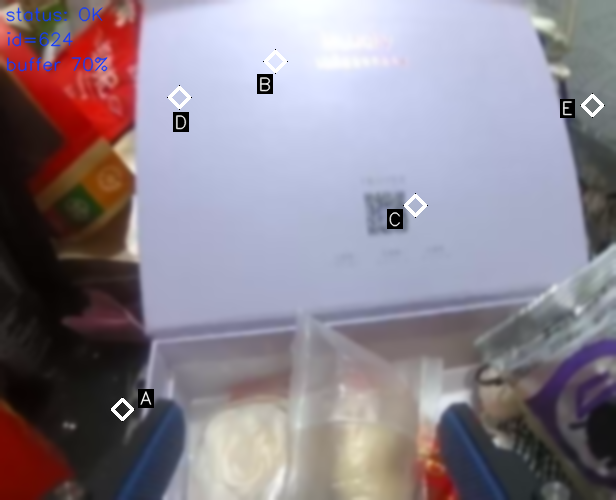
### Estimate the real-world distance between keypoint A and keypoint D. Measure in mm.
172

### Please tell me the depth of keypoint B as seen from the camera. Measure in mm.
194

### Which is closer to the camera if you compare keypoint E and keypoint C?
keypoint C

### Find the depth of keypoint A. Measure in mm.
214

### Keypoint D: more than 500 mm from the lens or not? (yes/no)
No.

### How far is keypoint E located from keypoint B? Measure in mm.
522

